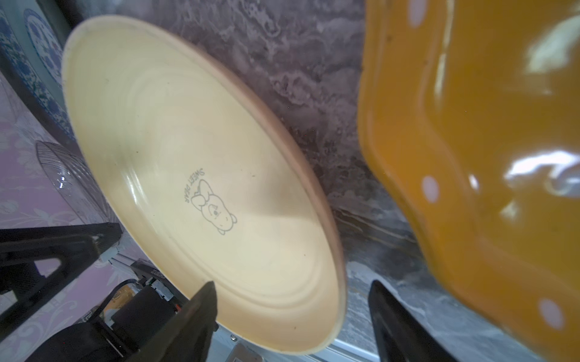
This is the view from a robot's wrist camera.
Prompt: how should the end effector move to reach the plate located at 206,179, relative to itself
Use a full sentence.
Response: In the tool frame, the plate located at 206,179 is offset from the fingertips by 0.053 m left, 0.028 m up and 0.055 m forward.

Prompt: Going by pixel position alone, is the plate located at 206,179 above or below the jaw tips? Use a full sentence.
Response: In the image, the plate located at 206,179 is above the jaw tips.

